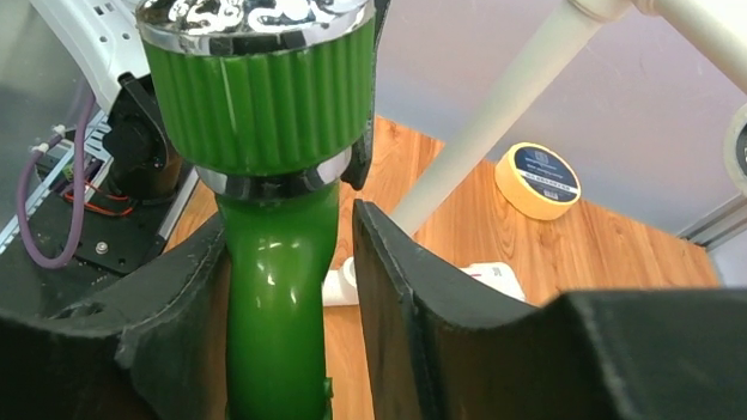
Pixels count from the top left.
Judging by depth from the camera, is the green faucet seen at (255,19) closer or farther than the white pipe seen at (569,28)?
(A) closer (B) farther

(A) closer

Is the white pipe seen at (569,28) offset to the left relative to the end effector?
(A) Yes (B) No

(B) No

Across the image, toward the green faucet seen at (255,19), which way does the white pipe seen at (569,28) need to go? Left or right?
(A) right (B) left

(B) left

With the white pipe seen at (569,28) as the destination, does the green stem seen at (280,231) travel closer to the camera or farther from the camera?
(A) closer (B) farther

(B) farther

With the green faucet seen at (255,19) as the fixed target, is the green stem seen at (280,231) moved down or up in the image?
(A) down (B) up

(B) up

Regarding the picture, is the green stem seen at (280,231) down or up from the white pipe seen at (569,28)?
(A) up (B) down

(B) down

